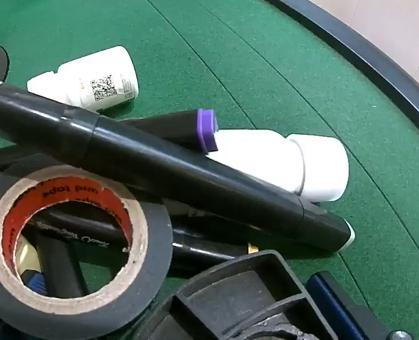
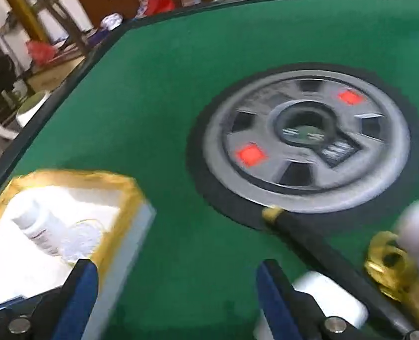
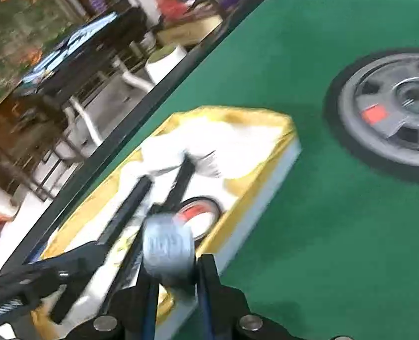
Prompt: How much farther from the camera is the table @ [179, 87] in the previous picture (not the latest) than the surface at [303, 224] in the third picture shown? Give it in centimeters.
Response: 15.3

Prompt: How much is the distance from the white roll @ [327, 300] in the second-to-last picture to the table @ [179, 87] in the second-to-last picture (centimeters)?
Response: 33.0

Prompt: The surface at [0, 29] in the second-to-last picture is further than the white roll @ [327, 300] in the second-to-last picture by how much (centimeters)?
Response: 209.7

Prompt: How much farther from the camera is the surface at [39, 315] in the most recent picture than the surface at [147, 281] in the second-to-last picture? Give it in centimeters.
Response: 3.6

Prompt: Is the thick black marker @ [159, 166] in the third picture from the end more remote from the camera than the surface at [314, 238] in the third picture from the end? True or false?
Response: false

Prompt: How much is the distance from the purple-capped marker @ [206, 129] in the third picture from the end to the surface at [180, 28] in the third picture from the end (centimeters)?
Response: 18.9

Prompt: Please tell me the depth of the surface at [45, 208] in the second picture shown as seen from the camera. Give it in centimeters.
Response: 22.1

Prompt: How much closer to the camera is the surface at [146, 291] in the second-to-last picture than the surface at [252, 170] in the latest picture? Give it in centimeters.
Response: 5.1

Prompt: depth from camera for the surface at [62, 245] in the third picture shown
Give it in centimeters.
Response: 31.7

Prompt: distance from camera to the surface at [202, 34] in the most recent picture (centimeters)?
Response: 241.5

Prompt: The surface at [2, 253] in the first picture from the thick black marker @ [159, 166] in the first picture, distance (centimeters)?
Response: 5.3

